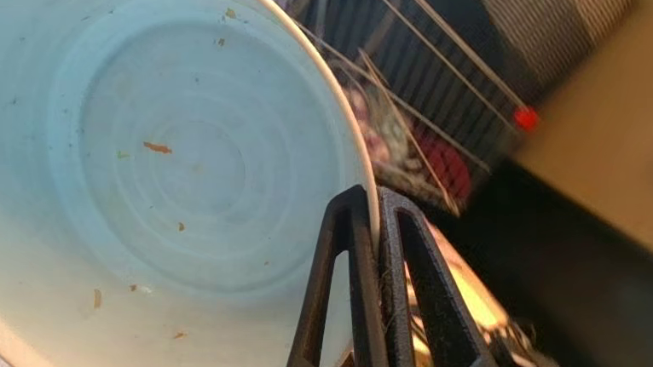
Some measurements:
What is the depth value of the spot at x=209, y=114? Roughly is fine. Reply in plain English.
Answer: I'd estimate 153 millimetres.
What is the depth value of the spot at x=228, y=3? Roughly is fine. Reply in plain English.
Answer: I'd estimate 129 millimetres.
What is the depth value of the spot at x=87, y=300? Roughly is fine. Reply in plain English.
Answer: I'd estimate 155 millimetres.
What is the depth value of the spot at x=134, y=286? Roughly is fine. Reply in plain English.
Answer: I'd estimate 164 millimetres.
What is the depth value of the spot at x=40, y=289? Roughly is fine. Reply in plain English.
Answer: I'd estimate 149 millimetres.
What is the depth value of the spot at x=506, y=117? Roughly is fine. Reply in plain English.
Answer: I'd estimate 955 millimetres.
